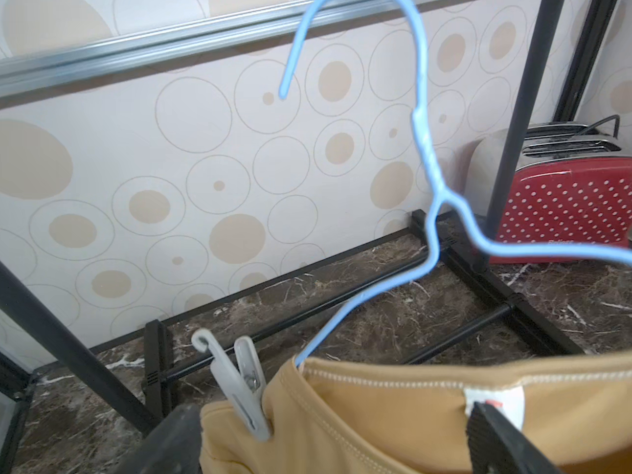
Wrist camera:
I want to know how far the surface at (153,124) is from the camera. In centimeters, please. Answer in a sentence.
From the lens, the surface at (153,124) is about 47.9 centimeters away.
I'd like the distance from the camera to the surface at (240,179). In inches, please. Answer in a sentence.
In this image, the depth of the surface at (240,179) is roughly 22.5 inches.
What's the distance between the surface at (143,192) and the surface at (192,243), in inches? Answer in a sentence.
The surface at (143,192) and the surface at (192,243) are 4.7 inches apart.
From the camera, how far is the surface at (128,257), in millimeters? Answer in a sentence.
The surface at (128,257) appears at a camera distance of 579 millimeters.
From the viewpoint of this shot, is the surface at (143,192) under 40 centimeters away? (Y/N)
N
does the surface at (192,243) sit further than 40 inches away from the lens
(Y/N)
N
